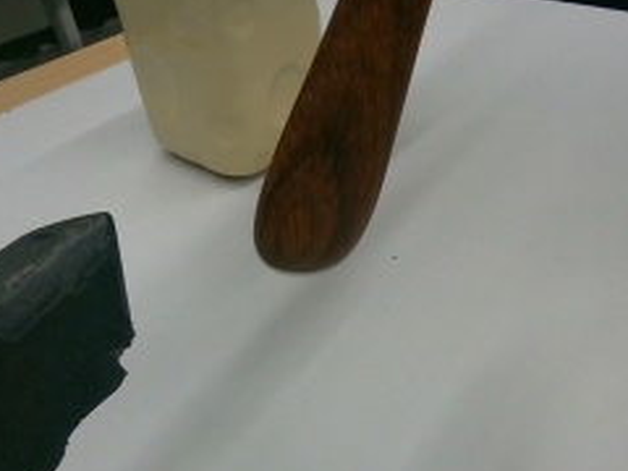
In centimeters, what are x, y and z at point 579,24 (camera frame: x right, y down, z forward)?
(22.9, -18.2, 47.5)

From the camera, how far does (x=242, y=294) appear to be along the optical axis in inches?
10.00

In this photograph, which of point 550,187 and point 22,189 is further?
point 22,189

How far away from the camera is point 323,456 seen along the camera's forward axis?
0.625 feet

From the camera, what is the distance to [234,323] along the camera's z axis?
0.24m

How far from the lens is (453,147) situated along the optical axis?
337 millimetres

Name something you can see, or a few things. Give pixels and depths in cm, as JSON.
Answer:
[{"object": "cream cup", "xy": [213, 48], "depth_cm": 26.7}]

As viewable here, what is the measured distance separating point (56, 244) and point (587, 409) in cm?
18.8

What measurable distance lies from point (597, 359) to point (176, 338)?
16.9 centimetres

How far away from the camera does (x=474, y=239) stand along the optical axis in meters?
0.27

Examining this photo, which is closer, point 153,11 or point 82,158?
point 153,11

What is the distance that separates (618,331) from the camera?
0.22 m

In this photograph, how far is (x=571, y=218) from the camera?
0.28 meters

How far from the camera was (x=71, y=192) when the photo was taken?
32.4 centimetres

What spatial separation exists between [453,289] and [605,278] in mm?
70

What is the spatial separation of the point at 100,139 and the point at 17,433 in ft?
1.07

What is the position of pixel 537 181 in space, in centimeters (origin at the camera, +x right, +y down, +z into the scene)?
(12.4, -3.0, 30.5)

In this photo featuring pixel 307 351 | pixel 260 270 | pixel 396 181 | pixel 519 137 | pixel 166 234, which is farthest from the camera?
pixel 519 137
